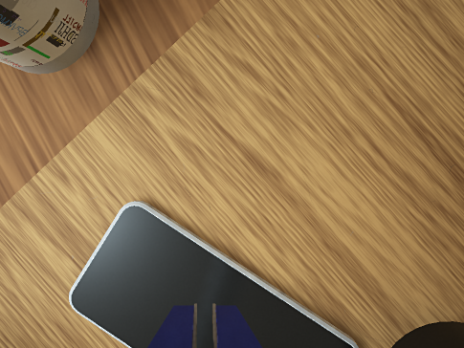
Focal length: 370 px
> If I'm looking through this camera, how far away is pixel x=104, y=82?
Pixel x=104, y=82 sits about 193 mm away.
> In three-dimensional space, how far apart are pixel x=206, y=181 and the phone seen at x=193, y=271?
Straight line: 47 mm.
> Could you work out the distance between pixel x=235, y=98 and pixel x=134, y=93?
53 mm
